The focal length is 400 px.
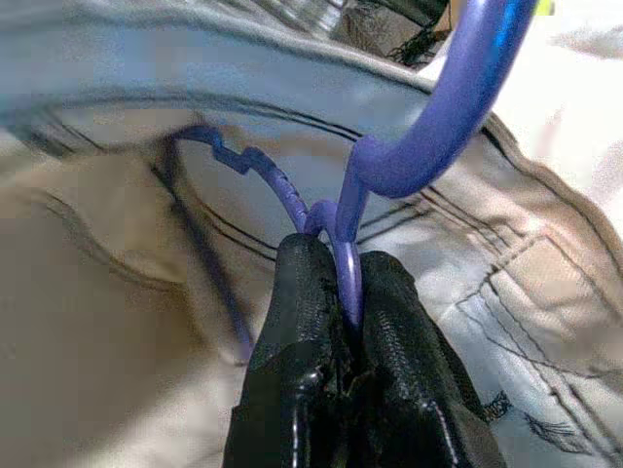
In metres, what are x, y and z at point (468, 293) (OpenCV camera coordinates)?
(0.052, 0.021, 0.128)

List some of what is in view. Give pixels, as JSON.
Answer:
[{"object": "pale garment", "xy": [117, 322]}, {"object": "purple hanger", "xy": [458, 88]}]

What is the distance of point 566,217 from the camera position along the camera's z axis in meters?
0.11

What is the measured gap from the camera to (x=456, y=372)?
64 millimetres

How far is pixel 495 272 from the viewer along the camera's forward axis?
0.12 meters

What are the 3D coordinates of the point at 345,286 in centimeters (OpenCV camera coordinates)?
(0.7, 1.1, 7.5)

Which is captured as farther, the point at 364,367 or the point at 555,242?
the point at 555,242

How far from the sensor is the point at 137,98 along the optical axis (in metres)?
0.10

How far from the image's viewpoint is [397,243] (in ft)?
0.45

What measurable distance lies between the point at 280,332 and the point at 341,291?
0.60 inches

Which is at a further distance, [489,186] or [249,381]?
[489,186]

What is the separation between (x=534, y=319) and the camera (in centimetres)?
11.6

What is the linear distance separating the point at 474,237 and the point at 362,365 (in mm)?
72

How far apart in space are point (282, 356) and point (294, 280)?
16 mm

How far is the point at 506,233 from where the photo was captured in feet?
0.37

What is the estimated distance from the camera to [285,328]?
0.213 ft

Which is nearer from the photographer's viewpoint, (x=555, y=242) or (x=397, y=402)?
(x=397, y=402)
